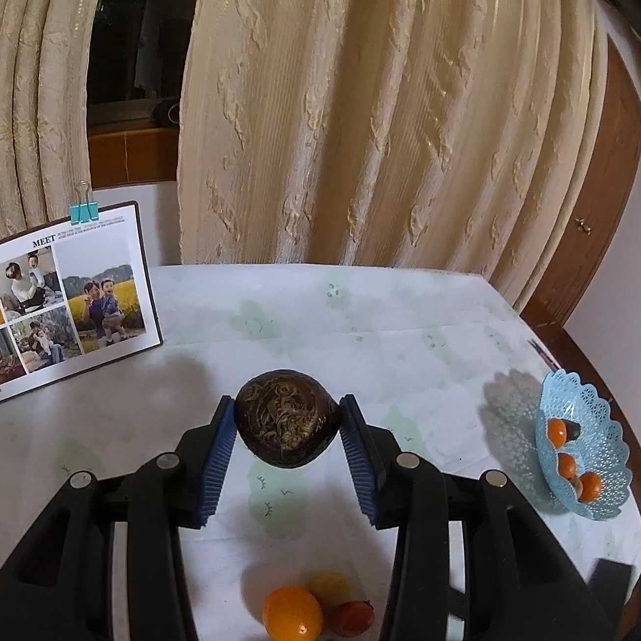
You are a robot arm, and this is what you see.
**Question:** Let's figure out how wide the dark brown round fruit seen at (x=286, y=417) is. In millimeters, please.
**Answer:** 38 mm

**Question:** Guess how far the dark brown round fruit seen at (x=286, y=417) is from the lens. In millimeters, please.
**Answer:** 108 mm

